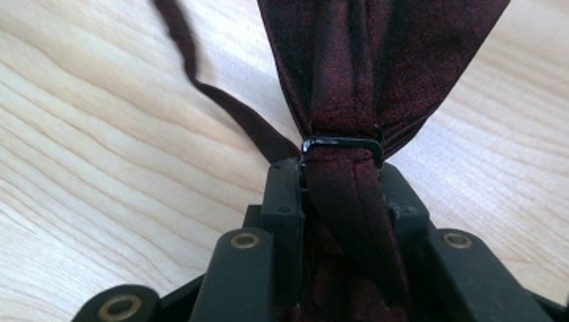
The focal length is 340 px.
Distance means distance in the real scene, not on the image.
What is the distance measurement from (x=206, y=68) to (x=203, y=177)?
0.05 metres

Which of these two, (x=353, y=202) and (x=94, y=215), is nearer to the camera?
(x=353, y=202)

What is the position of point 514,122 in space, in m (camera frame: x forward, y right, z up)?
(0.134, 0.093, 0.016)

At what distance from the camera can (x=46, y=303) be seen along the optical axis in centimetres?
14.6

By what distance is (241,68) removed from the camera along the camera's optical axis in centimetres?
14.6

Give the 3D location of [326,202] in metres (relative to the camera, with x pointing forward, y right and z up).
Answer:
(0.076, 0.009, -0.009)

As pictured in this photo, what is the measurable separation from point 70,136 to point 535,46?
19.7 cm

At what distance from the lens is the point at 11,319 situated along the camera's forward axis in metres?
0.15

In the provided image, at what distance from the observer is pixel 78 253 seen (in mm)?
146

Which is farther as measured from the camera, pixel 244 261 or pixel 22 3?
pixel 22 3

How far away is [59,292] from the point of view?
146 millimetres

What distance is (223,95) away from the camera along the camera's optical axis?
0.15 metres

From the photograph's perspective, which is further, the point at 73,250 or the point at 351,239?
the point at 73,250

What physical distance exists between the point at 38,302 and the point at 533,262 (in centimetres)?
20.3

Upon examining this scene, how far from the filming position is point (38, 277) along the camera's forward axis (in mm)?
147

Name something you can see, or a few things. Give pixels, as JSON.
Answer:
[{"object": "maroon bow tie", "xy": [364, 68]}]

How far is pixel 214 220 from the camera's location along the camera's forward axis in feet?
0.47

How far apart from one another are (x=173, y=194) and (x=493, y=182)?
0.429 feet
